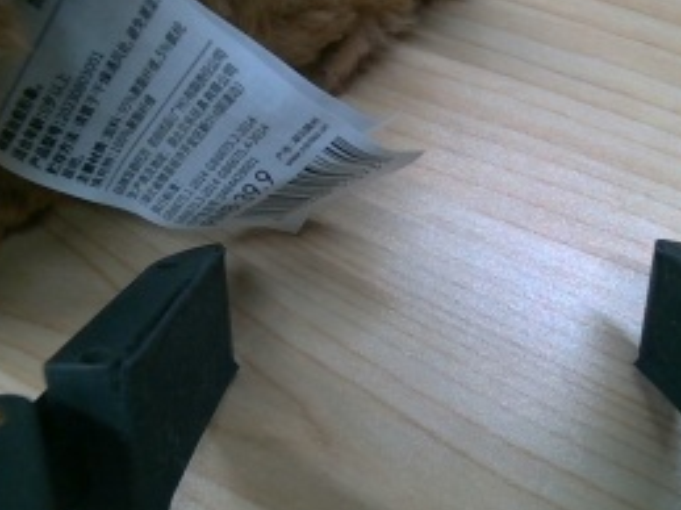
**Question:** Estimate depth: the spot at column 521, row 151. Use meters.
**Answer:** 0.124 m

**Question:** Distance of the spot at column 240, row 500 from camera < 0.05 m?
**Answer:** nope

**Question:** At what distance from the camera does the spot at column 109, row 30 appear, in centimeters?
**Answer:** 6.7 cm

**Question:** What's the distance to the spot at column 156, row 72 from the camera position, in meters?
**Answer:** 0.070 m

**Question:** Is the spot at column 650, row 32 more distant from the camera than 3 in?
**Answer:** yep

